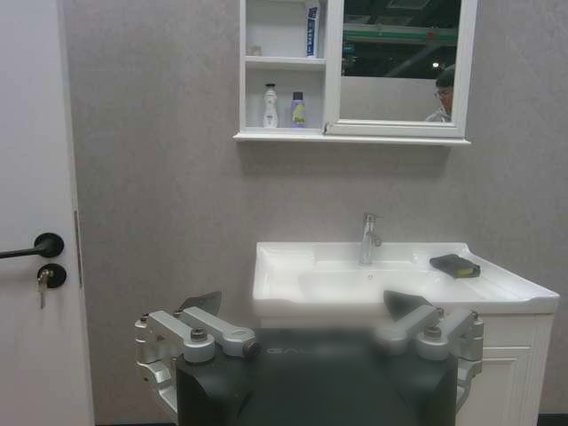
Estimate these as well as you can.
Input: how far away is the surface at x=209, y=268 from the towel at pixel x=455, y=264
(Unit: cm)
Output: 81 cm
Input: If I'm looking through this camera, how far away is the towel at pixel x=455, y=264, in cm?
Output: 111 cm
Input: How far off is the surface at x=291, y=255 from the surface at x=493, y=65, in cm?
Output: 93 cm
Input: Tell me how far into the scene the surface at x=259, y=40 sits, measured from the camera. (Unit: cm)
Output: 108 cm
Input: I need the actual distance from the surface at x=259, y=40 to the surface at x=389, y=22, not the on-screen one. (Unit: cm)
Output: 40 cm
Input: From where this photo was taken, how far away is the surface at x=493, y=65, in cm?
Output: 116 cm
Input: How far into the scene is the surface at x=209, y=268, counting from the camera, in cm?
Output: 120 cm
